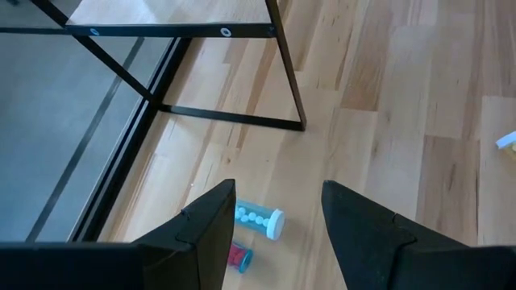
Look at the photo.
> What distance lies between the blue bottle seen at column 258, row 221 and the tips of the gripper (millimetres)? A rough figure will do. Leave out the unit.
132
> tell me up or down in the wrist image to point at the red bottle seen at column 236, row 257
down
> Could you tell me how far to the left or right the red bottle seen at column 236, row 257 is from the fingers (millimetres)? A rough figure will do. Leave out the unit. Use signs: + is right.
-32
> What's the distance to the red bottle seen at column 236, row 257 from the camera position (millimetres)? A rough figure will do. Leave out the unit.
239
